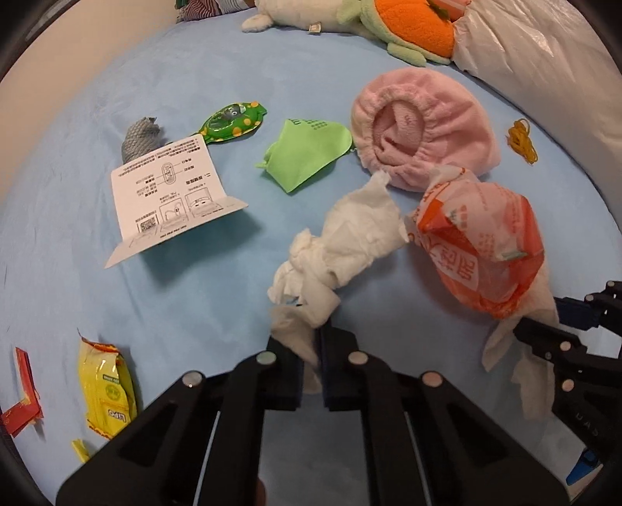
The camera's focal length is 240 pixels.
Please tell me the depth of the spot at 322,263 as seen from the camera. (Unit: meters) 0.110 m
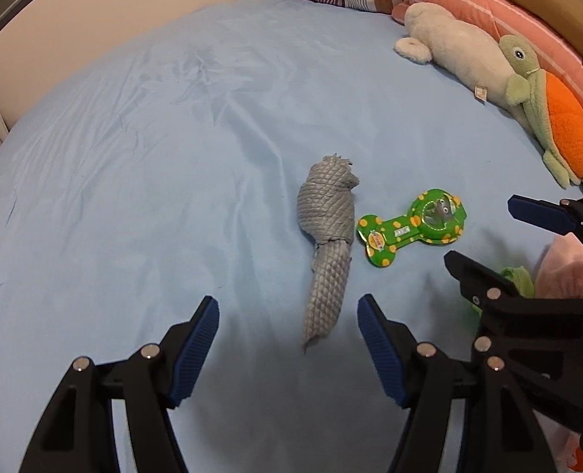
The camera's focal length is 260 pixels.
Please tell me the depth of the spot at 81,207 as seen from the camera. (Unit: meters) 0.201 m
